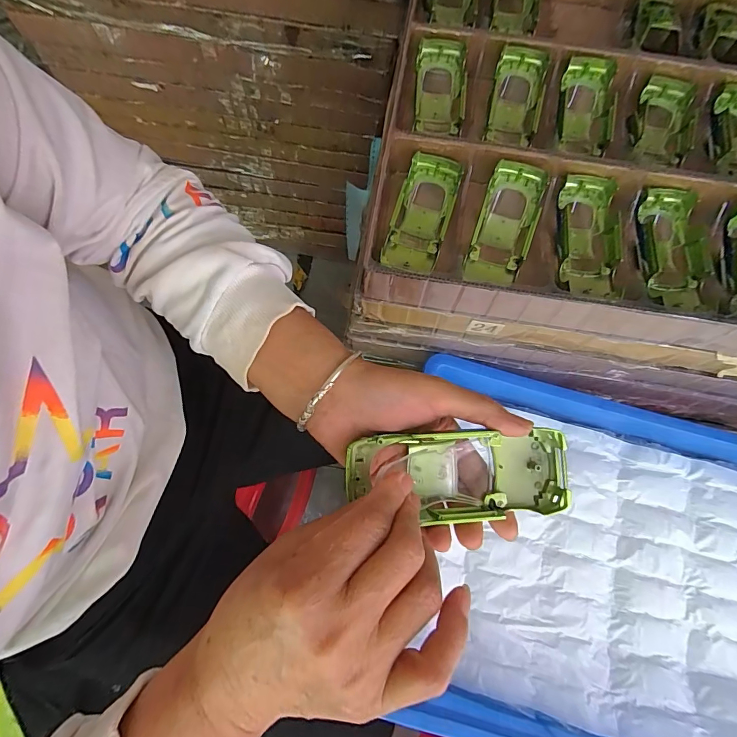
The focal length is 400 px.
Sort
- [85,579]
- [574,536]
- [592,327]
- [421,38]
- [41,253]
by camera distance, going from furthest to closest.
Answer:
[574,536]
[421,38]
[592,327]
[85,579]
[41,253]

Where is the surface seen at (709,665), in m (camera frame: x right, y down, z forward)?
(0.377, 0.329, 0.439)

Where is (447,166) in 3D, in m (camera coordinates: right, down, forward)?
(0.079, -0.203, 0.400)

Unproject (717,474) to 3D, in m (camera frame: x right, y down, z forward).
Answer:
(0.439, 0.133, 0.499)

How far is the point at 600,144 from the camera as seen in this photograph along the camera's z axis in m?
0.424

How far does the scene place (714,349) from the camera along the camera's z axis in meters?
0.378

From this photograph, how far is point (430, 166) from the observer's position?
40.5 cm

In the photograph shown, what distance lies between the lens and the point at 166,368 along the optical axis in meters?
0.362

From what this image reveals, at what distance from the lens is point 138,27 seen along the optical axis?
637 mm

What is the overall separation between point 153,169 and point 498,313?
303mm

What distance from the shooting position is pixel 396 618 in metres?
0.169

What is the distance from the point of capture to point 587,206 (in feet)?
1.351

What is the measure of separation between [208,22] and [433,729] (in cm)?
95.1

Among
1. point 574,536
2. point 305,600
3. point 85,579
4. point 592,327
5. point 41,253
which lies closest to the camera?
point 305,600

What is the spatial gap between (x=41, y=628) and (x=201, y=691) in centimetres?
19.8

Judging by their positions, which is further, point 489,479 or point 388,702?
point 489,479

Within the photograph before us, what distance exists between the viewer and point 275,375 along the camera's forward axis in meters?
0.252

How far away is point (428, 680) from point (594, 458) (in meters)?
0.422

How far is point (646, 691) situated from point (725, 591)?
15.0cm

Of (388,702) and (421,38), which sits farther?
(421,38)

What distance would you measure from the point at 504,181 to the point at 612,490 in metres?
0.386

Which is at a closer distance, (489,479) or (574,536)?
(489,479)

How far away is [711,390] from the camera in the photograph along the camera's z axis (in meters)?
0.466
